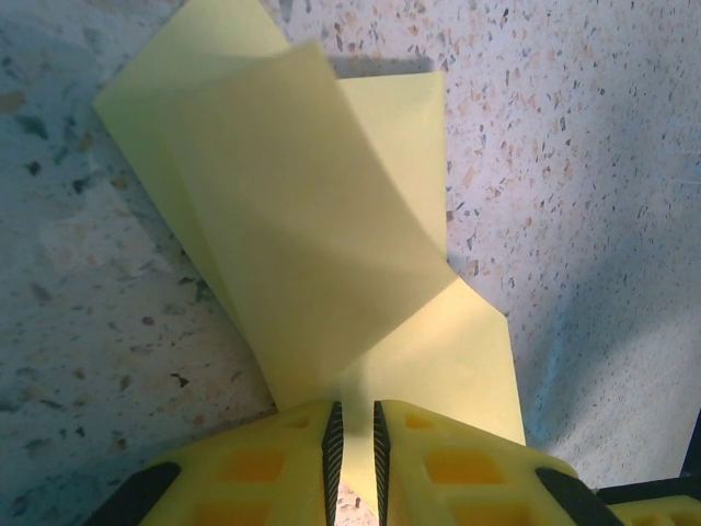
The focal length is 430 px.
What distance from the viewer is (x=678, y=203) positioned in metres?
0.24

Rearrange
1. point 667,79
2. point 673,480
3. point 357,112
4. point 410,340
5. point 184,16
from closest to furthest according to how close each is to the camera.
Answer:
1. point 184,16
2. point 357,112
3. point 410,340
4. point 673,480
5. point 667,79

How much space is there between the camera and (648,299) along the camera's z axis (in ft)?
0.80

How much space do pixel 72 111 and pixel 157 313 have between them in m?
0.03

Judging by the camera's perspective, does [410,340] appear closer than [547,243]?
Yes

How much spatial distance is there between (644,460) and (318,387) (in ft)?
1.25

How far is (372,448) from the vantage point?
104 mm

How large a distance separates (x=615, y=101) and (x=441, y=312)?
111mm

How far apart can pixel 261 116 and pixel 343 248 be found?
28 millimetres

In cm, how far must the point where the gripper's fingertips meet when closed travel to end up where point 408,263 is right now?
3.6

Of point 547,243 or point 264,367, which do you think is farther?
point 547,243

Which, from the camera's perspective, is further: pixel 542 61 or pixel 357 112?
pixel 542 61

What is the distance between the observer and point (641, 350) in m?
0.26

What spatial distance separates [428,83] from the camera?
0.09 m

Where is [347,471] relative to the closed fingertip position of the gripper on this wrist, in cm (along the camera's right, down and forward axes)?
(-0.2, 1.5, 0.8)

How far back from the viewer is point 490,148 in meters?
0.11

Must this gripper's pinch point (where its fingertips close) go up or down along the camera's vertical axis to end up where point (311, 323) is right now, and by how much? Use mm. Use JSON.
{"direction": "up", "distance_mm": 22}

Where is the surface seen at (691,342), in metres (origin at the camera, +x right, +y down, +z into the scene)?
(0.291, 0.068, 0.360)

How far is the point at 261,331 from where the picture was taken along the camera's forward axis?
0.08 metres

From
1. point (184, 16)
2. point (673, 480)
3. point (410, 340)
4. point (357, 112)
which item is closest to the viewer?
point (184, 16)

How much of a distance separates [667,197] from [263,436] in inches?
9.59

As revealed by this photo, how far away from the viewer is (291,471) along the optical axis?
0.204ft

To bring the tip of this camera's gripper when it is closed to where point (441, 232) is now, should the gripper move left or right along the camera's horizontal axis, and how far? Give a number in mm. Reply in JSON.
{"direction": "right", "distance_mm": 21}

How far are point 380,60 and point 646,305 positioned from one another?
0.782 ft

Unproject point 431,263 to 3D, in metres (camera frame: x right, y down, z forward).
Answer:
(0.019, 0.000, 0.102)

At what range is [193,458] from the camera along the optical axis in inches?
2.57

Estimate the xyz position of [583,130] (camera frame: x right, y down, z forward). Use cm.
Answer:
(7.8, -4.4, 14.2)
